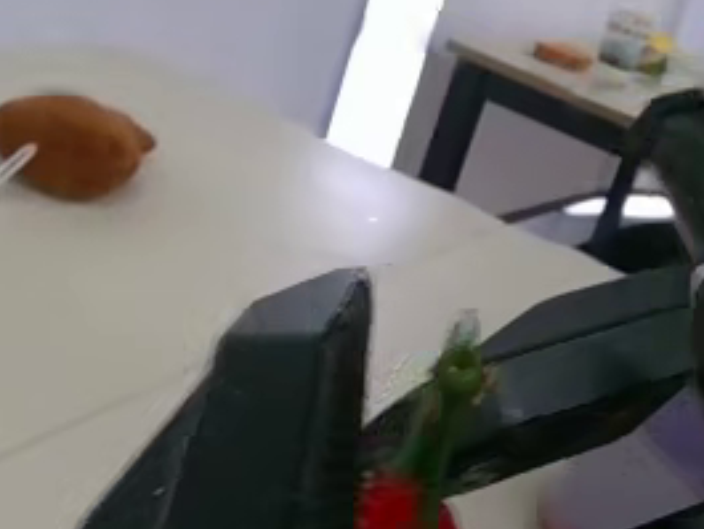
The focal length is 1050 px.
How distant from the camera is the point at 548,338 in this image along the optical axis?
13.0 centimetres

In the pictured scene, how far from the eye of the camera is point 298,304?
0.085m

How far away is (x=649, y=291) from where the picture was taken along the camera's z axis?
0.138 meters

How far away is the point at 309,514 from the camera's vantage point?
0.213 feet

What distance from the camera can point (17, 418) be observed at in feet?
1.267

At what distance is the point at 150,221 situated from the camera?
22.88 inches

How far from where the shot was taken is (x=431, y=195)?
774mm

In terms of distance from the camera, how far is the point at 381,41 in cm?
140.5

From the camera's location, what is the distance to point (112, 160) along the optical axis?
570mm
